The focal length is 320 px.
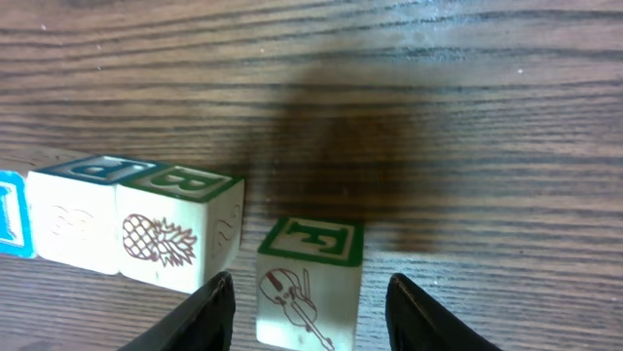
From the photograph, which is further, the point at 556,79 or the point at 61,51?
the point at 61,51

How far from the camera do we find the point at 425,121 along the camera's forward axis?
0.098m

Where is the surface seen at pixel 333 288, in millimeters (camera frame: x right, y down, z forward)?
(6, 29, 82)

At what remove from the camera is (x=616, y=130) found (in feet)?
0.292

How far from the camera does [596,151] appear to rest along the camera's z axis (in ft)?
0.299

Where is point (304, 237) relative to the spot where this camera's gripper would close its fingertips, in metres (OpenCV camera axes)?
(-0.001, -0.015, 0.003)

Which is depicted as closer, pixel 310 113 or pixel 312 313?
pixel 312 313

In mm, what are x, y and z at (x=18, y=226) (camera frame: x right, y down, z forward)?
(-94, 17, 102)

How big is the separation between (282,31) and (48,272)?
153 millimetres

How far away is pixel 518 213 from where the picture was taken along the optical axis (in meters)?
0.099

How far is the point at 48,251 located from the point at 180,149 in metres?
0.053

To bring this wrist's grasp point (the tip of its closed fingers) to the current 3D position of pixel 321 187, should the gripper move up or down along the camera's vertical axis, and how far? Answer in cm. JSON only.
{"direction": "up", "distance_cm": 3.0}

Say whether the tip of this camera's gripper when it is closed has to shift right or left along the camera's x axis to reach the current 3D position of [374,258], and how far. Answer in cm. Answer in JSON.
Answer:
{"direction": "right", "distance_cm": 2.4}

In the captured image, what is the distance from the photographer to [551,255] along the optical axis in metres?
0.101

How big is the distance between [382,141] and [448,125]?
21mm

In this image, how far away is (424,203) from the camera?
0.104 meters

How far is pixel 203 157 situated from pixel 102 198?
3.5 centimetres

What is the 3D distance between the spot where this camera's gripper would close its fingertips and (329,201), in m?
0.031

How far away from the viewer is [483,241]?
104 millimetres

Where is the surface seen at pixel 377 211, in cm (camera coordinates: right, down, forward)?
(2.3, 1.3, 10.8)

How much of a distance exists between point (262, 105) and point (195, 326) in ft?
0.227

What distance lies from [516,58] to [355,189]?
6.1cm

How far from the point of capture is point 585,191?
0.094 meters

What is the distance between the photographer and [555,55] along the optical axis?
87mm
